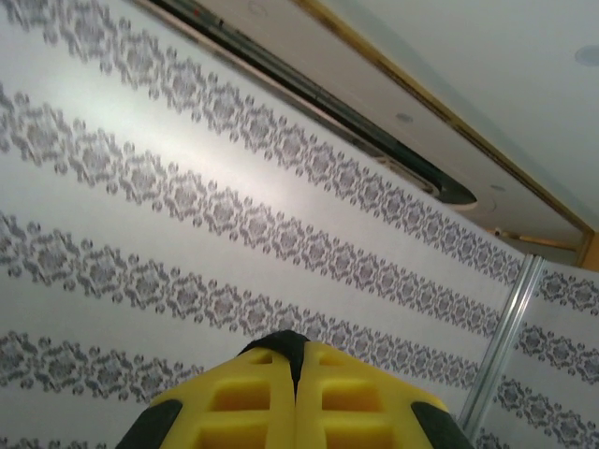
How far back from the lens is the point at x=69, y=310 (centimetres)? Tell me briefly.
The camera sees the point at x=69, y=310 at a depth of 46.9 cm.
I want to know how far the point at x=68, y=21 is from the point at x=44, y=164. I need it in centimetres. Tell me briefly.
Straight-line distance, the point at x=68, y=21 to the point at x=44, y=164: 16.6 cm.
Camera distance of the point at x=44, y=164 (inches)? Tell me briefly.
The point at x=44, y=164 appears at a camera distance of 16.9 in.
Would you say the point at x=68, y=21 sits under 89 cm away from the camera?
yep
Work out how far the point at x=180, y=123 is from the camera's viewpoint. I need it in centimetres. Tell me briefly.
From the viewpoint of this photo, the point at x=180, y=123 is 49.3 cm away.
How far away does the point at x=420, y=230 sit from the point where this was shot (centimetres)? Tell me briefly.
The range from the camera to the point at x=420, y=230 is 73.2 cm.
